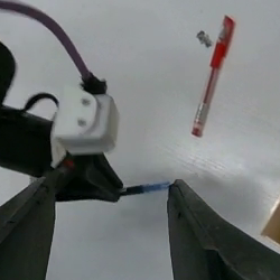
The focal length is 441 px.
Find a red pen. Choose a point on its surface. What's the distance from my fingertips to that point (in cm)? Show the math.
Where the fingertips would meet: pixel (109, 187), depth ≈ 14.9 cm
Red pen: pixel (212, 79), depth ≈ 51.2 cm
Forward = object depth - fingertip depth = 51.2 - 14.9 = 36.3 cm
Right of the fingertips ≈ 10.4 cm
Down from the fingertips ≈ -8.0 cm
Distance = √(forward² + right² + down²) = √(36.3² + 10.4² + (-8.0)²) = 38.6 cm
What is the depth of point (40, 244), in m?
0.126
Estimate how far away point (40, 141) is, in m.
0.396
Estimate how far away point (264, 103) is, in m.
0.467
